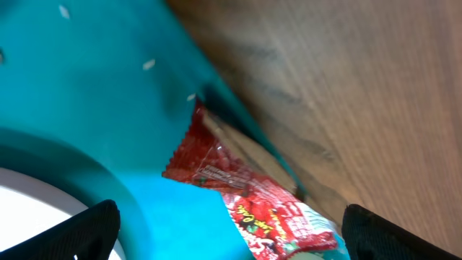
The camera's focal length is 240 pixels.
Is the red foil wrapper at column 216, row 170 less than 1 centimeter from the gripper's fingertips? No.
